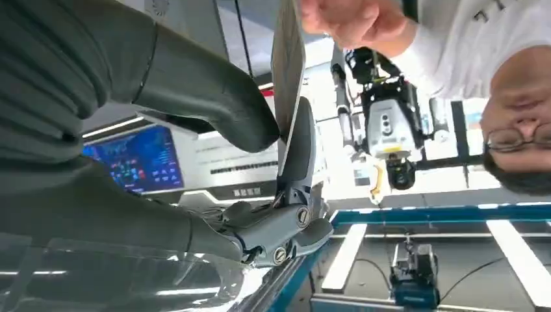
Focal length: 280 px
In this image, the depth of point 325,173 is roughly 6.05 meters.
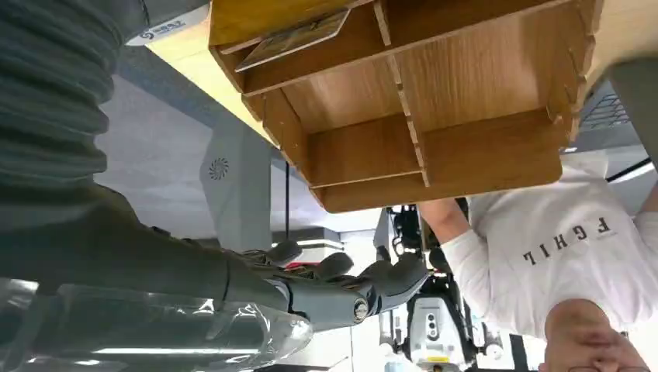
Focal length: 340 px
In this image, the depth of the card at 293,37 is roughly 0.17 meters.
